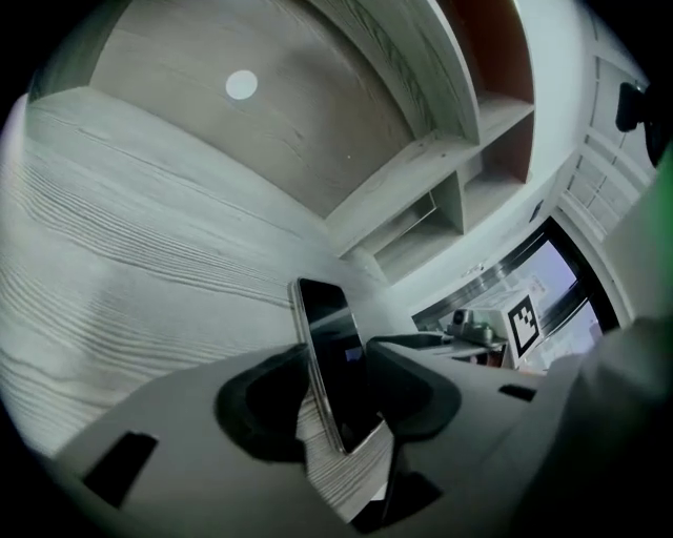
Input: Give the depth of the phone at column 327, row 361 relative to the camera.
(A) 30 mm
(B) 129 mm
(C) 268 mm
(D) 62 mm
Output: B
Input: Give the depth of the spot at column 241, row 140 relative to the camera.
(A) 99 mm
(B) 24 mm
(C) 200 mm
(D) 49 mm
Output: C
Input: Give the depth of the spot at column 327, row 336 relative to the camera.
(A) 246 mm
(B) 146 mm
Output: B
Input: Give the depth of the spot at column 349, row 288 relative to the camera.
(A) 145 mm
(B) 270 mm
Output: B
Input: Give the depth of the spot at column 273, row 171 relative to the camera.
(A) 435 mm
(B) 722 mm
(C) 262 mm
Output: C
